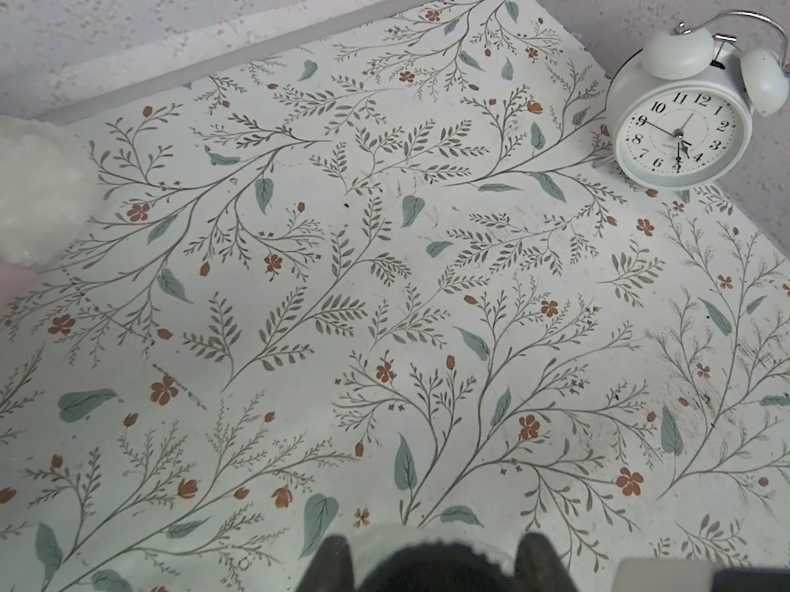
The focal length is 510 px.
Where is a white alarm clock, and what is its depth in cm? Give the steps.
Location: (688, 91)
Edge pixels: (641, 51), (750, 137)
Span in the image = sqrt((750 - 641)**2 + (137 - 51)**2) = 139 px
True span ~ 10.7 cm
Depth = focal length * true span / span in the image = 510 * 10.7 / 139 = 39.3 cm
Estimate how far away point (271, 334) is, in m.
0.346
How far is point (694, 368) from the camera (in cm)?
39.0
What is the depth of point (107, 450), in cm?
30.0
